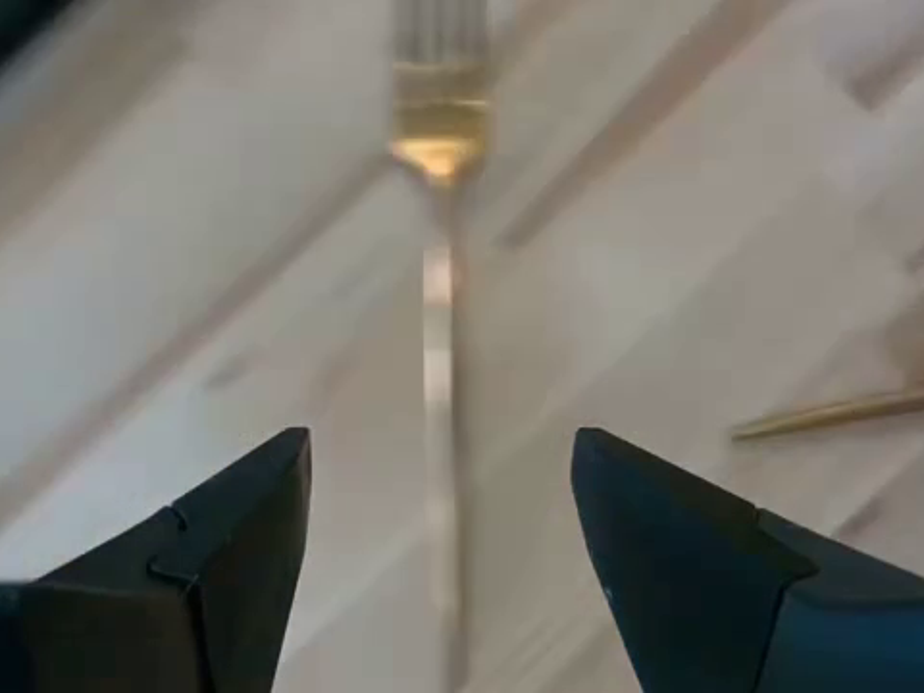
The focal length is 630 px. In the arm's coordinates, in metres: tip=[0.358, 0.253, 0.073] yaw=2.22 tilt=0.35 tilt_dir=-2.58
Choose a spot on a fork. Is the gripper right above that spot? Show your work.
Fork: at (439, 347)
Where the gripper would land: (423, 414)
Gap right in the image ≈ 0.006 m
Gap up in the image ≈ 0.021 m
Image right, in the arm's axes = (cos(yaw), sin(yaw)) = (cos(2.22), sin(2.22)) = (-0.605, 0.797)
Image up, in the arm's axes = (-sin(yaw), cos(yaw)) = (-0.797, -0.605)
Move = gap right × image right + gap up × image up = 0.006 × (-0.605, 0.797) + 0.021 × (-0.797, -0.605) = (-0.020, -0.008) m
Target = tip + move = (0.358, 0.253) + (-0.020, -0.008) = (0.338, 0.245) m
Length of the move = √((-0.020)² + (-0.008)²) = 0.022 m
Lined up (within 0.02 m)? 0.022 ≥ 0.02, so no
